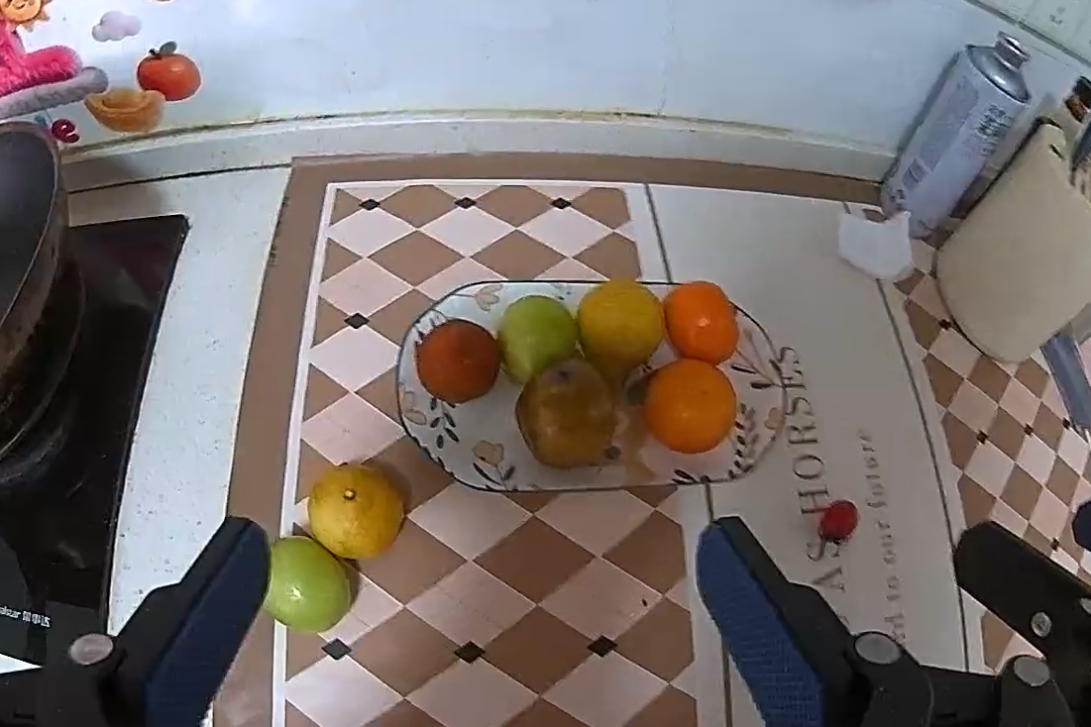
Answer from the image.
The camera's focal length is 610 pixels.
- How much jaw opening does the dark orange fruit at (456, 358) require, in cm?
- It measures about 5.4 cm.
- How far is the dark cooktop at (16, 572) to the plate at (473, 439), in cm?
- It comes to 36.8 cm.
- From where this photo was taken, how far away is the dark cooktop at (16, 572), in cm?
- About 33.9 cm from the camera.
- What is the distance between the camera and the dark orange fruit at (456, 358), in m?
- The dark orange fruit at (456, 358) sits about 0.375 m away.
